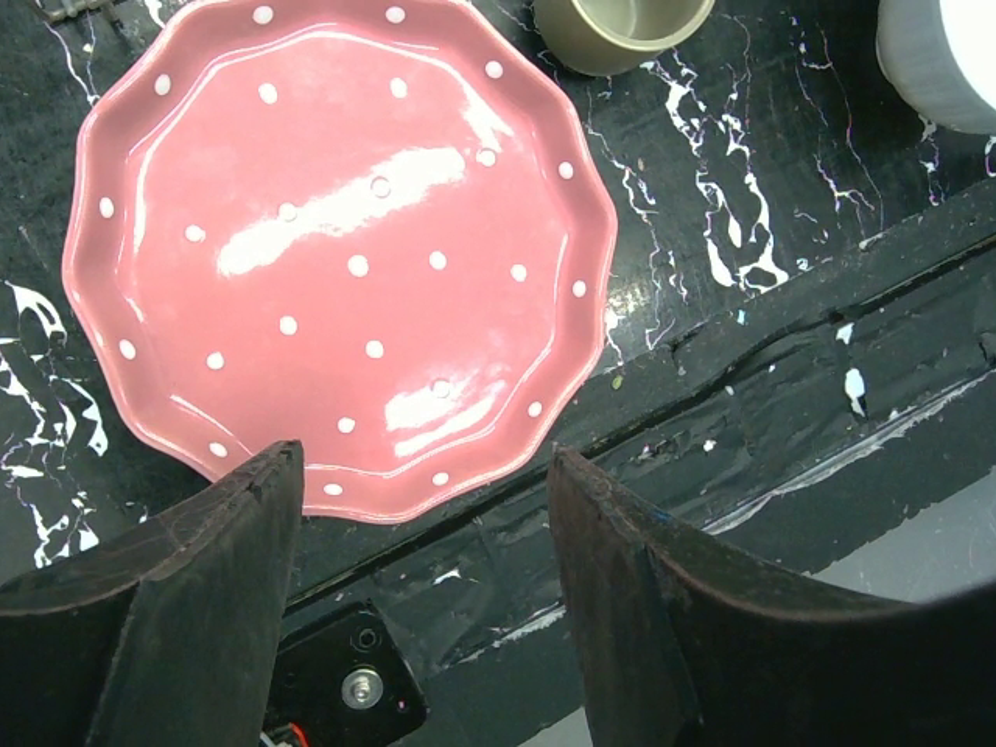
left or right: which way does the pink plate at [341, 241] go to reach the white bowl at [992, 63]?

Right.

If the white bowl at [992, 63] is your reference, is the pink plate at [341, 241] up or down in this image?

Down.

